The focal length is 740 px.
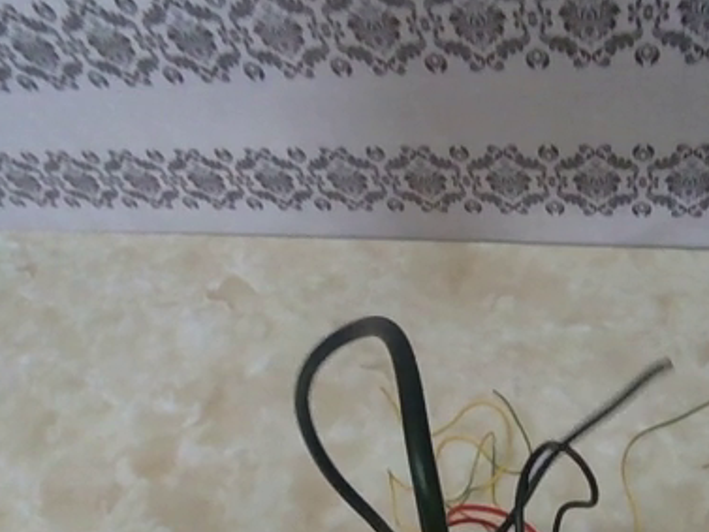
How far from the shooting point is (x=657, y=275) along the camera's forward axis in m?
0.51

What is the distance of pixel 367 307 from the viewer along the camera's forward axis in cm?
57.1

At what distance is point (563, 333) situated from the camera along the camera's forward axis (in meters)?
0.51

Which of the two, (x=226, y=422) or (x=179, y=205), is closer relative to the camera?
(x=226, y=422)

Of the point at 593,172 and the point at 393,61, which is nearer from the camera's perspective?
the point at 393,61

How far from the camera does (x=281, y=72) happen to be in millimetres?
478

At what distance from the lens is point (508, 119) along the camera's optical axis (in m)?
0.46

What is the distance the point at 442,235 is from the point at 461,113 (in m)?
0.13

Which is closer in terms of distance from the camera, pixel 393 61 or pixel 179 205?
pixel 393 61

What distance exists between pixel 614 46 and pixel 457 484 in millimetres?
283

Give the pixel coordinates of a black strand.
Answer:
(418,452)

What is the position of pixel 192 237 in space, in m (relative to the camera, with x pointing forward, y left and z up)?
(0.668, 0.140, 0.024)

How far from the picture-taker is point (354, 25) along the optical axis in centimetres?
43.2

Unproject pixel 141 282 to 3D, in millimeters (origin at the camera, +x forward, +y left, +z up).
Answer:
(657, 181, -15)

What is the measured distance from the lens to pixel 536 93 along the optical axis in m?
0.44

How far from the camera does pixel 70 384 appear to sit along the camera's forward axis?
0.62 metres

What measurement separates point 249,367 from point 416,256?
0.15 meters

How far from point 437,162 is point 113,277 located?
0.32m
